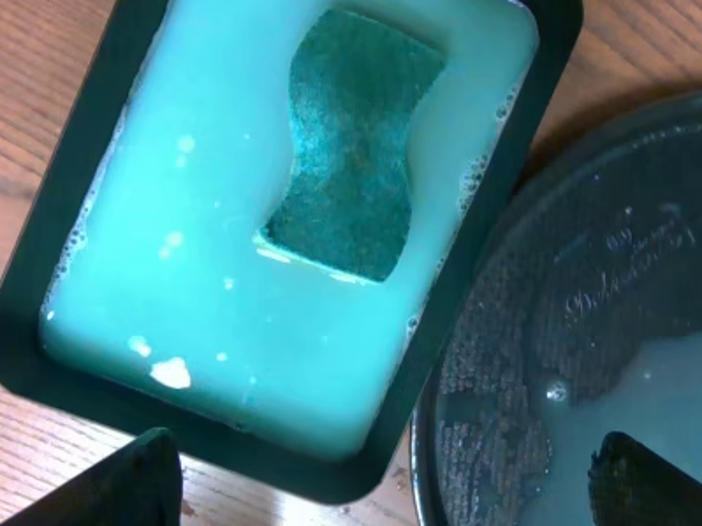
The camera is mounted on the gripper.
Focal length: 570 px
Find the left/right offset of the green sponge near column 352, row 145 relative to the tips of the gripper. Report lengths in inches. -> left 0.6 inches
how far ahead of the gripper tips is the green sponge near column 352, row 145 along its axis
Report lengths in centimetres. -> about 19.1 centimetres
